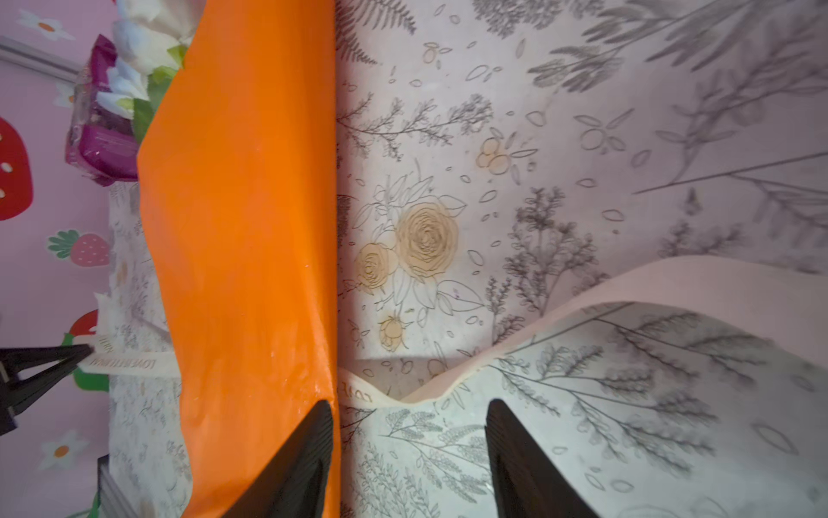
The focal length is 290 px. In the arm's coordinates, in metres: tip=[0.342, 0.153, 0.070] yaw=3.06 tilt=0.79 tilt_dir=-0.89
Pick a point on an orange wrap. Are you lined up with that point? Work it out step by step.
Orange wrap: pixel (237, 160)
Going straight down, the gripper lands at: (473, 370)
Error right in the picture ≈ -0.146 m
Error up in the picture ≈ 0.115 m
Picture right, in the arm's axes = (cos(yaw), sin(yaw)) = (cos(3.06), sin(3.06)) = (-0.997, 0.082)
Picture up, in the arm's axes = (-sin(yaw), cos(yaw)) = (-0.082, -0.997)
Move = error right × picture right + error up × picture up = -0.146 × (-0.997, 0.082) + 0.115 × (-0.082, -0.997) = (0.136, -0.127) m
New position = tip + move = (0.342, 0.153) + (0.136, -0.127) = (0.478, 0.026) m
Distance to move = √(0.136² + (-0.127)²) = 0.186 m
Lined up (within 0.02 m)? 0.186 ≥ 0.02, so no
